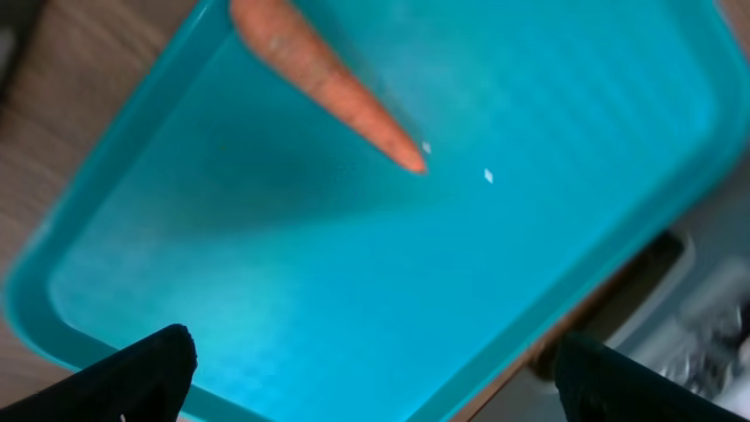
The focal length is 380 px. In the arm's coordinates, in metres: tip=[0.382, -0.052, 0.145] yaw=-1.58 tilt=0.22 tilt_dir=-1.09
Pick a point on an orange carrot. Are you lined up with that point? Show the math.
Orange carrot: pixel (277, 33)
Spot straight below the gripper: (327, 184)
Offset right in the picture ≈ -0.022 m
Offset up in the picture ≈ 0.081 m
Picture right, in the arm's axes = (cos(yaw), sin(yaw)) = (cos(-1.58), sin(-1.58)) = (-0.009, -1.000)
Picture up, in the arm's axes = (-sin(yaw), cos(yaw)) = (1.000, -0.009)
Move = offset right × picture right + offset up × picture up = -0.022 × (-0.009, -1.000) + 0.081 × (1.000, -0.009) = (0.081, 0.021) m
New position = tip + move = (0.382, -0.052) + (0.081, 0.021) = (0.463, -0.031) m
Distance to move = √(0.081² + 0.021²) = 0.084 m
Lined up (within 0.02 m)? 0.084 ≥ 0.02, so no
